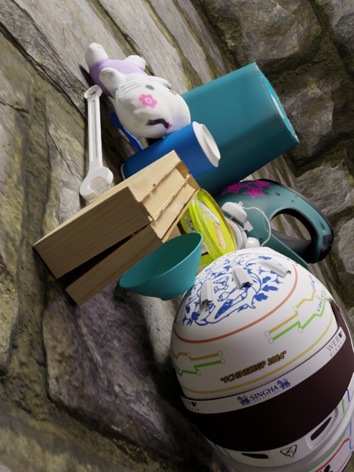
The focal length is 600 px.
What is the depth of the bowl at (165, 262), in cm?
76.5
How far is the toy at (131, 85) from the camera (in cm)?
98.4
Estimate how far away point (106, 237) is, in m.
0.680
